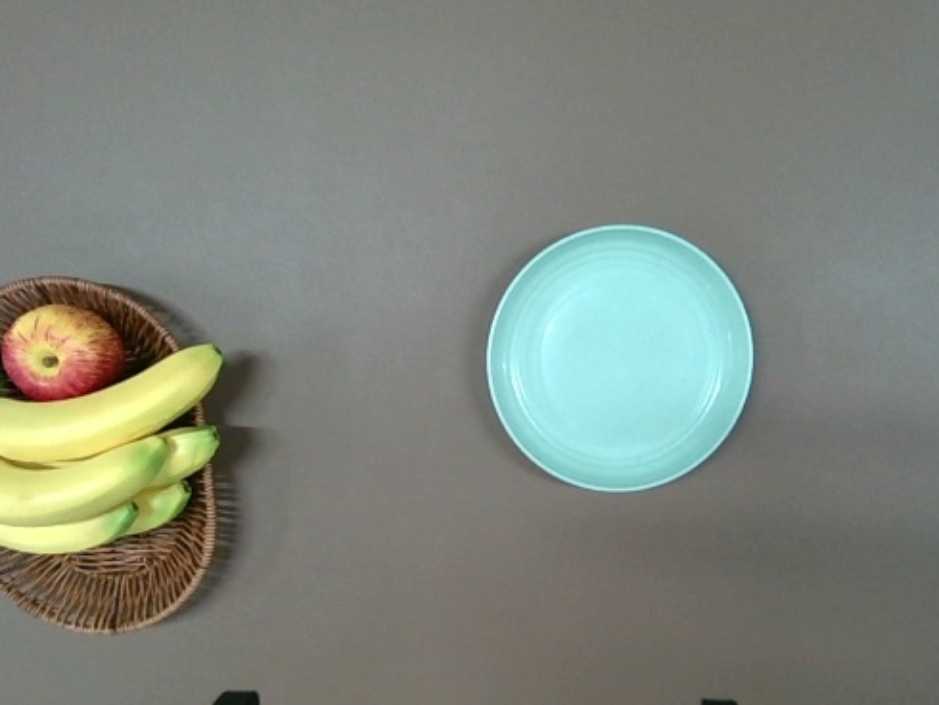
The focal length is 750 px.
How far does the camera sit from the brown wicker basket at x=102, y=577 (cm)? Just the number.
60.9

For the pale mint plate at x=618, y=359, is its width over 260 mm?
no

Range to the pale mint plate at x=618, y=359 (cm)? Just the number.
57.6

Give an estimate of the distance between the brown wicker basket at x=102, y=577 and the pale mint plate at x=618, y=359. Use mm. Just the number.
457

